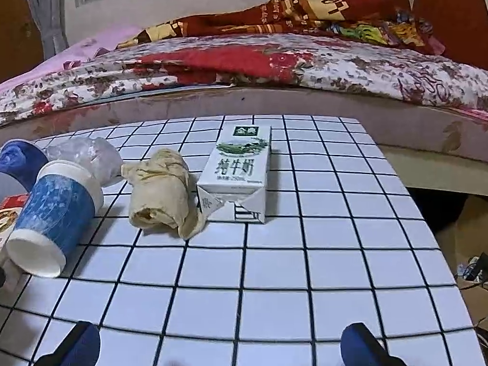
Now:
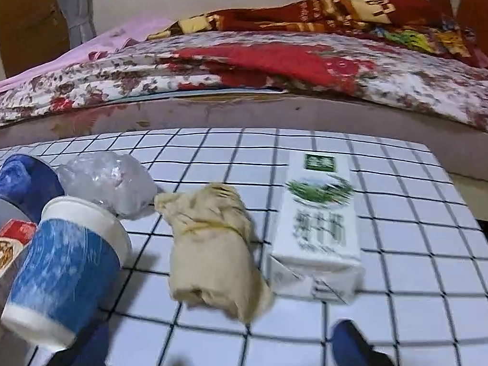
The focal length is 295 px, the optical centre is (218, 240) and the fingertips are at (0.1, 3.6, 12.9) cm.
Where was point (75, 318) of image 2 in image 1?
[62, 238]
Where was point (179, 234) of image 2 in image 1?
[136, 182]
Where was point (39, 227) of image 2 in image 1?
[36, 183]
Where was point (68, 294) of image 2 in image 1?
[58, 220]
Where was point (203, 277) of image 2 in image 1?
[150, 201]
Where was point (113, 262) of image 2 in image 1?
[90, 204]
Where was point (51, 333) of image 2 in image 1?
[44, 246]
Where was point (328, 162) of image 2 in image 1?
[253, 130]
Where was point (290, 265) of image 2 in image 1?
[213, 192]
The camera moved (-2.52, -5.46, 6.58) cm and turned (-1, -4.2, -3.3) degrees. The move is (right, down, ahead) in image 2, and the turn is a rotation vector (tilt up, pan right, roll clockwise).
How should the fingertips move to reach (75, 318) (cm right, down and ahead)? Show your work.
Match in image 1: (62, 238)
Lens distortion: too large to triangulate
Depth ~ 14.5 cm
Right of the camera ~ -7.9 cm
Down from the camera ~ 4.3 cm
Offset = (right, down, depth) - fingertips = (-7.9, 4.3, 14.5) - (0.1, 3.6, 12.9) = (-8.0, 0.7, 1.6) cm
Between the fingers? no
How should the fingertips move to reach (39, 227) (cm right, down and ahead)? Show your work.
Match in image 1: (36, 183)
Lens distortion: too large to triangulate
Depth ~ 16.3 cm
Right of the camera ~ -11.5 cm
Down from the camera ~ -0.8 cm
Offset = (right, down, depth) - fingertips = (-11.5, -0.8, 16.3) - (0.1, 3.6, 12.9) = (-11.6, -4.4, 3.4) cm
Between the fingers? no
